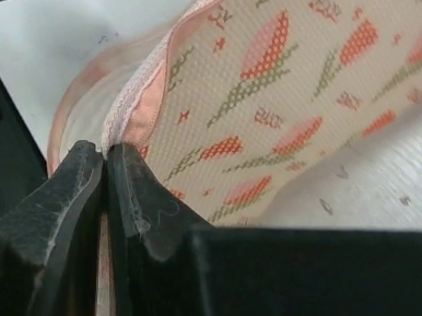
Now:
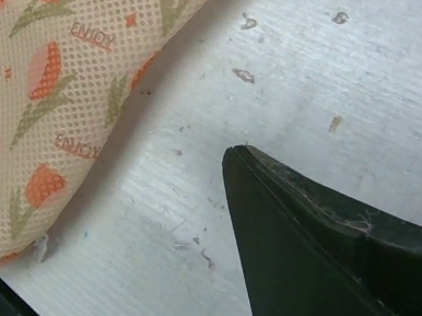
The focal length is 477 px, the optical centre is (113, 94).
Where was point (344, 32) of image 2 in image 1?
[404, 211]
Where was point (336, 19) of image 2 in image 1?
[402, 199]
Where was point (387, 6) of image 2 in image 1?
out of view
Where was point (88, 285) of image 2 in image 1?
hidden
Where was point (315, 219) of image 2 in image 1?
on the gripper
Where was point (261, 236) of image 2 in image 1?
on the gripper
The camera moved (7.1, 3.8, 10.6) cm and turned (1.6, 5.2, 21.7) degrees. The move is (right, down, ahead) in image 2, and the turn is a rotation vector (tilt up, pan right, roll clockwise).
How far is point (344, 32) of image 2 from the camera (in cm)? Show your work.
Match in image 1: (404, 211)
Lens distortion: small
Corrected for the turn = (404, 211) rotated by (-1.6, -5.2, -21.7) degrees = (373, 116)
Parallax in y = 116 - 32 = 84 px
Pixels from centre = 116 - 94 = 22 px
Depth = (focal length × move down - pixels from centre × move ahead) / parallax = (477 × 3.8 - 22 × 10.6) / 84 = (1812.6 - 233.2) / 84 = 1579.4 / 84 = 18.8 cm
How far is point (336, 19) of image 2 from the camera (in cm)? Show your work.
Match in image 1: (402, 199)
Lens distortion: small
Corrected for the turn = (402, 199) rotated by (-1.6, -5.2, -21.7) degrees = (367, 106)
Parallax in y = 106 - 19 = 87 px
Pixels from centre = 106 - 94 = 12 px
Depth = (focal length × move down - pixels from centre × move ahead) / parallax = (477 × 3.8 - 12 × 10.6) / 87 = (1812.6 - 127.2) / 87 = 1685.4 / 87 = 19.4 cm
